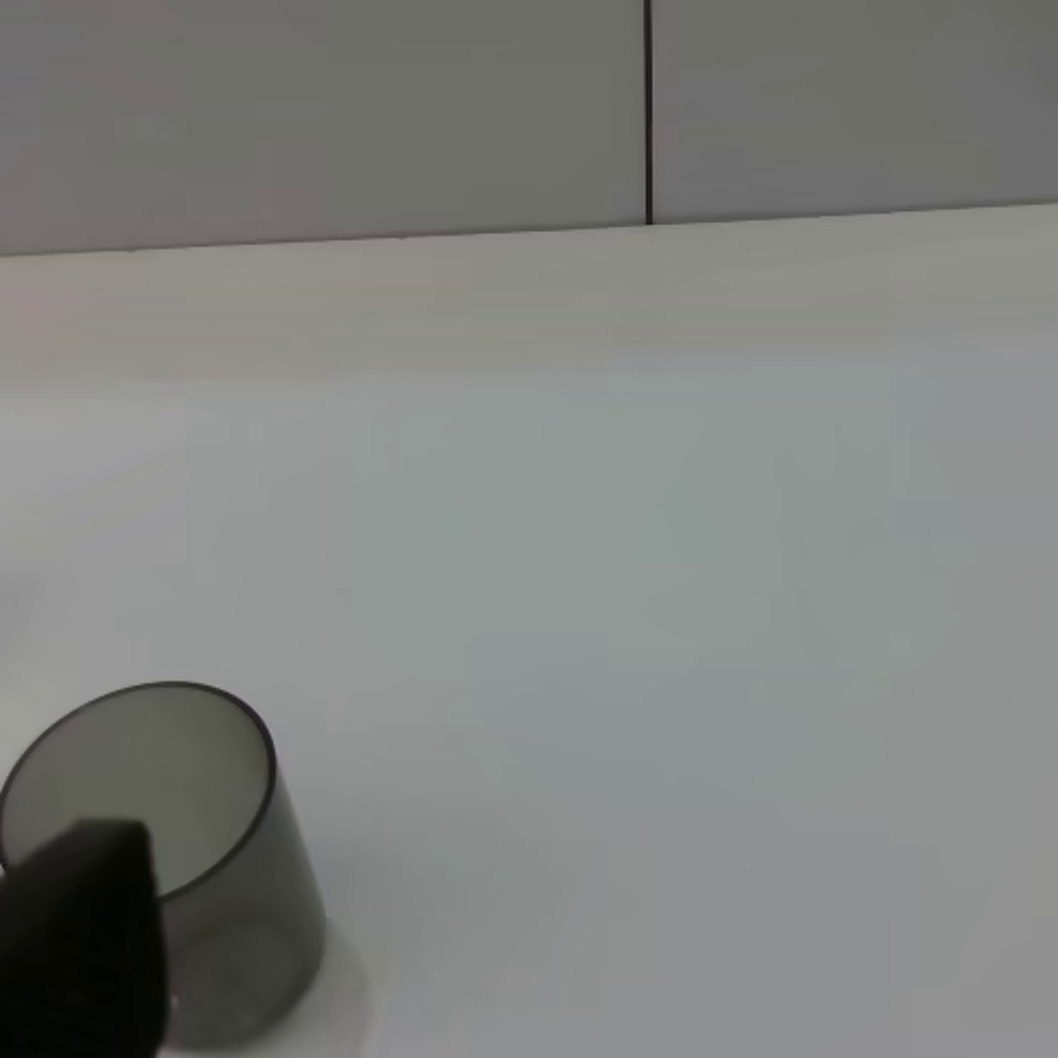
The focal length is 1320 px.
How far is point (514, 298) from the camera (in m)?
0.657
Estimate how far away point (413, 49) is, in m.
0.634
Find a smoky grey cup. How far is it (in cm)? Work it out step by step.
Position in the image: (177, 860)
Edge pixels: (63, 716), (309, 985)
Apparent span = √((309 - 63)² + (985 - 716)²) = 365 px
True span ≈ 10.6 cm
Depth = focal length × true span / apparent span = 1320 × 10.6 / 365 = 38.3 cm
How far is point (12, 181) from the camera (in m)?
0.678
